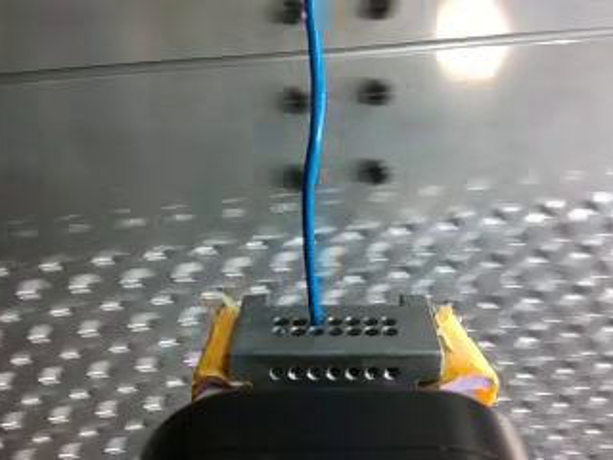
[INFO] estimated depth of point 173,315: 24 cm
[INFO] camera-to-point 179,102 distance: 21 cm
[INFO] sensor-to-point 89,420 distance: 25 cm
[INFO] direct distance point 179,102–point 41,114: 5 cm
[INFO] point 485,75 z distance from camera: 22 cm
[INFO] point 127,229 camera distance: 23 cm
